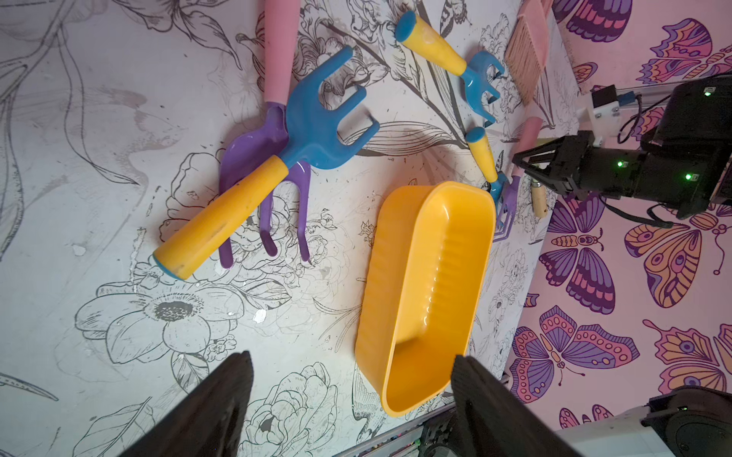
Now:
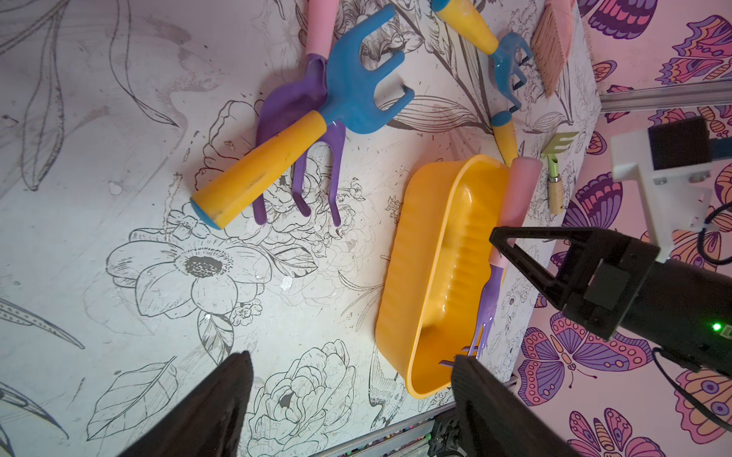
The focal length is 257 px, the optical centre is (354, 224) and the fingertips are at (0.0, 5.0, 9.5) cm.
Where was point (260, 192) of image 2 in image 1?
[225, 238]
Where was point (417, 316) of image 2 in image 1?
[390, 337]
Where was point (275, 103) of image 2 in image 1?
[236, 150]
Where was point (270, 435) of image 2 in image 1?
out of view
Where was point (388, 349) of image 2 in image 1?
[366, 368]
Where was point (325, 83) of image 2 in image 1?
[285, 127]
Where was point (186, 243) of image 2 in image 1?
[154, 291]
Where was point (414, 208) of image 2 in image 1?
[385, 233]
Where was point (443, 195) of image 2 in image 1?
[410, 221]
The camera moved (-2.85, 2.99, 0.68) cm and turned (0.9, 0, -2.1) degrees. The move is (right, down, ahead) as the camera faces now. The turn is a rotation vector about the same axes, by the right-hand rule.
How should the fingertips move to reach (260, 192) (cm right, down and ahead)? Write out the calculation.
Same point in image 1: (225, 238)
Lens distortion: small
Without the rotation = (225, 238) rotated by (-0.9, 0, 2.1) degrees = (224, 237)
Disparity in y = 237 - 192 = 45 px
Pixels from centre = 237 - 224 = 13 px
Depth = (focal length × move down - pixels from centre × move ahead) / disparity = (257 × 2.99 - 13 × 0.68) / 45 = (768.43 - 8.84) / 45 = 759.59 / 45 = 16.9 cm
Right of the camera = (x - centre x) × depth / focal length = (260 - 354) × 16.9 / 257 = -6.2 cm
Down from the camera = (y - centre y) × depth / focal length = (192 - 224) × 16.9 / 257 = -2.1 cm
Offset = (right, down, depth) - fingertips = (-6.2, -2.1, 16.9) - (0.0, 5.0, 9.5) = (-6.2, -7.1, 7.4) cm
Between the fingers? no
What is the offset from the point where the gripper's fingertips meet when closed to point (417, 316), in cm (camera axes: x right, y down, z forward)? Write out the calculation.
Same point in image 1: (390, 337)
Lens distortion: small
Without the rotation = (390, 337) rotated by (-0.9, 0, 2.1) degrees = (386, 343)
Disparity in x = 386 - 417 = -31 px
Pixels from centre = 386 - 354 = 32 px
Depth = (focal length × move right - pixels from centre × move ahead) / disparity = (257 × (-2.85) - 32 × 0.68) / (-31) = (-732.45 - 21.76) / (-31) = -754.21 / (-31) = 24.3 cm
Right of the camera ≈ 6.0 cm
Down from the camera ≈ 8.1 cm
Offset = (right, down, depth) - fingertips = (6.0, 8.1, 24.3) - (0.0, 5.0, 9.5) = (6.0, 3.1, 14.8) cm
Between the fingers? no
